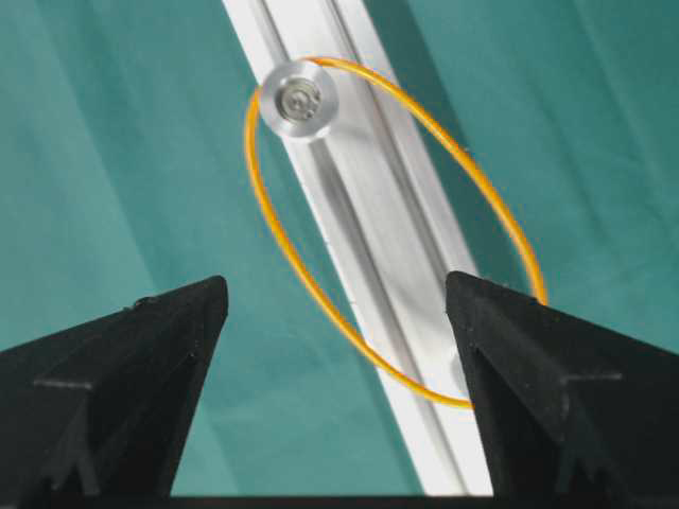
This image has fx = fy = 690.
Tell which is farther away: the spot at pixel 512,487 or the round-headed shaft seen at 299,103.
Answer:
The round-headed shaft seen at 299,103.
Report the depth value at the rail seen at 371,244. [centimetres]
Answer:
Roughly 31.4 centimetres.
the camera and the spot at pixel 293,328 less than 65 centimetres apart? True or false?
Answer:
True.
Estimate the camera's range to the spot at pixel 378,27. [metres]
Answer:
Roughly 0.336 metres.
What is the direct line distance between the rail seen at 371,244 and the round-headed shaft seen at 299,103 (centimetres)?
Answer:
Roughly 7.3 centimetres.
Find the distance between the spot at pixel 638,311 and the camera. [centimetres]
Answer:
Roughly 33.4 centimetres.
